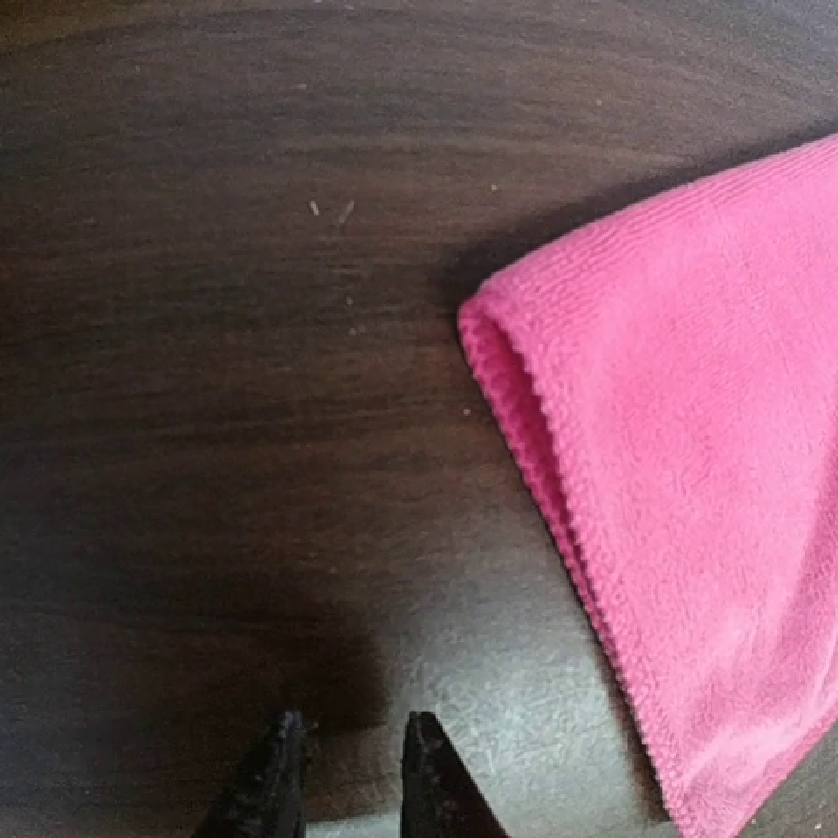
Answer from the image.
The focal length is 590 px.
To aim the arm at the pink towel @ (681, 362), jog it 7.0cm right and 5.6cm up.
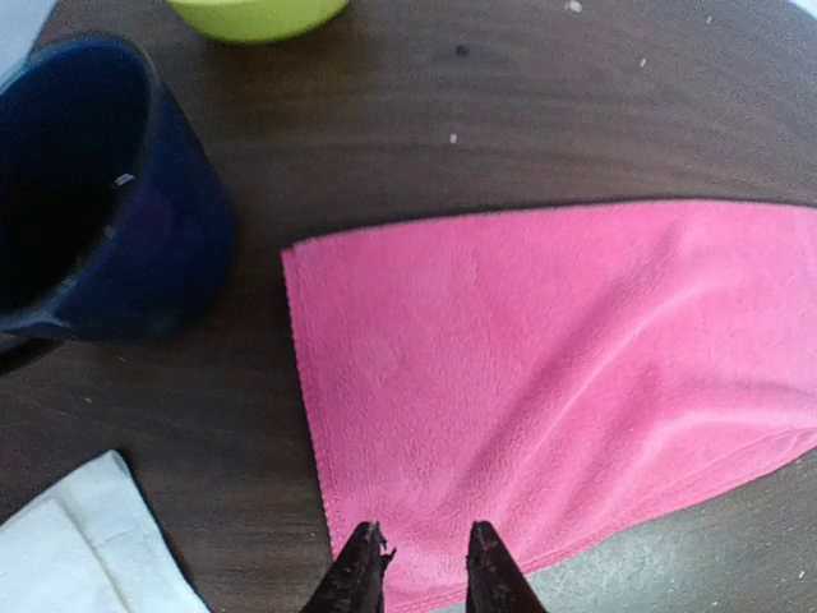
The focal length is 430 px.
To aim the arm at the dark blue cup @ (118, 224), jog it 6.6cm left and 7.4cm up.
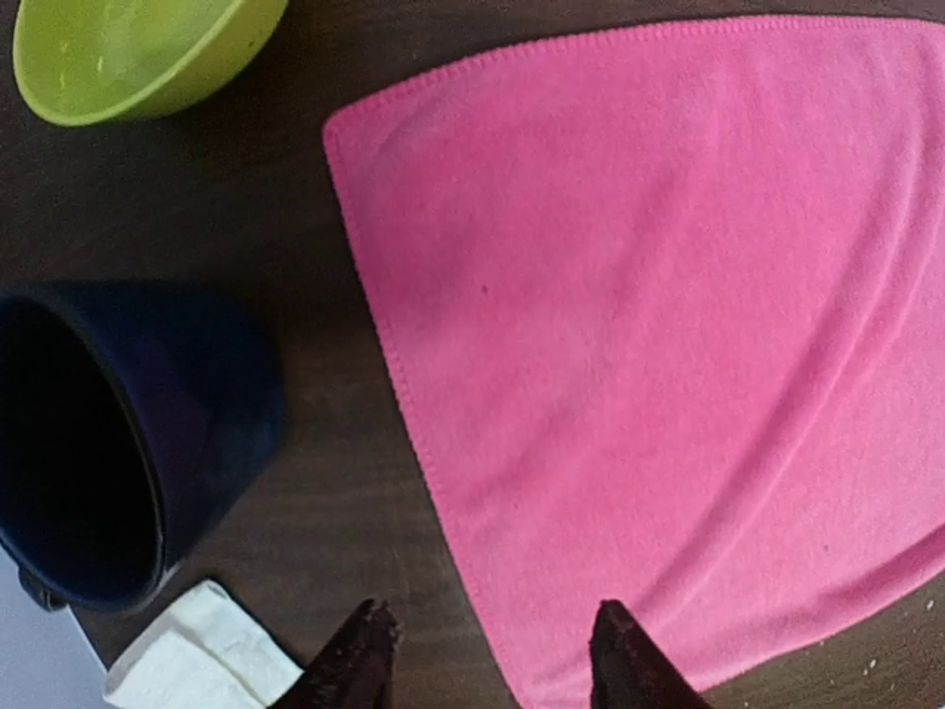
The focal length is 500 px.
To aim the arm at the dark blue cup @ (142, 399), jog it 7.4cm left and 4.4cm up.
